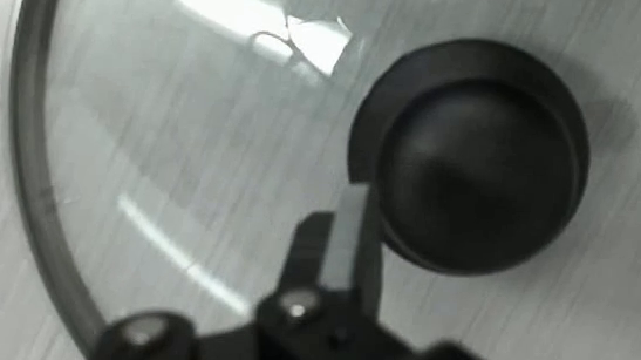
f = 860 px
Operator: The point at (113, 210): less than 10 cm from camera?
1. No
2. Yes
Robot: 1
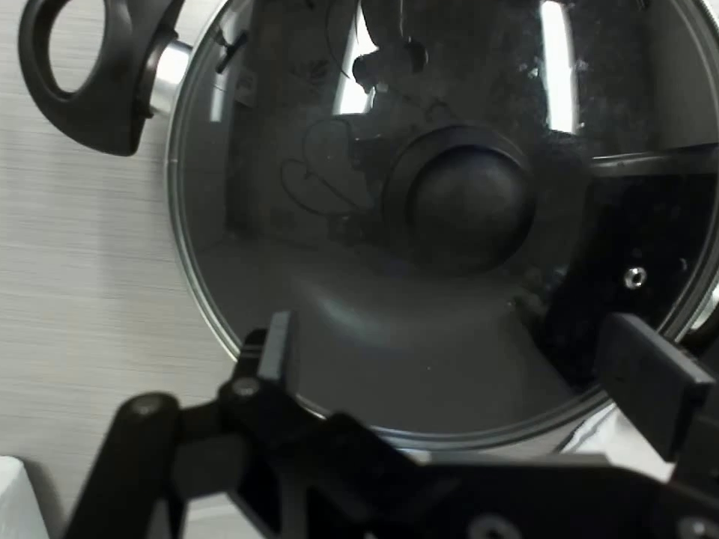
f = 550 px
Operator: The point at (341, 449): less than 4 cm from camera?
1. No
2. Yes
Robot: 1
